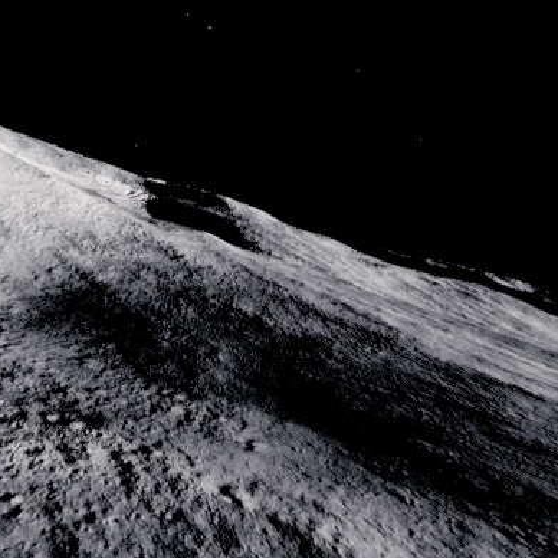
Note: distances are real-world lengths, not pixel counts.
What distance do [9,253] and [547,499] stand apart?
63689mm

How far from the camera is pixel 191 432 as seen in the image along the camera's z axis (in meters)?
28.6

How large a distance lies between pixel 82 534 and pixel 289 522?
28.1 feet

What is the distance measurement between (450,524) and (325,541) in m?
8.47

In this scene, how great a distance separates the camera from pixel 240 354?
52.3 m

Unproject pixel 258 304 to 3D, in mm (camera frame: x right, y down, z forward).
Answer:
(-4006, 3923, 79299)

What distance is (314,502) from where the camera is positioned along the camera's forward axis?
2247 cm

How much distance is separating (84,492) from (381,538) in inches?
466

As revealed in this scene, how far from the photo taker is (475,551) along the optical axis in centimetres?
2195

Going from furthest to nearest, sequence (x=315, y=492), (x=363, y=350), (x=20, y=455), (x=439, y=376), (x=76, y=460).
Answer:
(x=363, y=350) > (x=439, y=376) > (x=315, y=492) > (x=76, y=460) > (x=20, y=455)

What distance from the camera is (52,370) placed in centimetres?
3355

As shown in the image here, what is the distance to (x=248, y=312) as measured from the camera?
237ft

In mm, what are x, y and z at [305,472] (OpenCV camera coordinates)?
(1148, 10056, 26521)

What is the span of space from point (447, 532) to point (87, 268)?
60.0 m

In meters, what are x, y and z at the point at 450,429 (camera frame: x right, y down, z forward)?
(13.37, 11.70, 41.42)

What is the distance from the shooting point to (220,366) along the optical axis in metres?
47.2

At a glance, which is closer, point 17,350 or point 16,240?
point 17,350

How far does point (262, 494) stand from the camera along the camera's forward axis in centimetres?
2176

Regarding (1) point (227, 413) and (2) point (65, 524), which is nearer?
(2) point (65, 524)

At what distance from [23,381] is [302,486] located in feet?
59.9

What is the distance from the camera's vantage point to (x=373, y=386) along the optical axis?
5021 cm

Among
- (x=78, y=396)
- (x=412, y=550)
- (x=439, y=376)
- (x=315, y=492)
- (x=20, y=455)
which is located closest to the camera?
(x=20, y=455)

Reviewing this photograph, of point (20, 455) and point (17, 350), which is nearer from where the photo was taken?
point (20, 455)
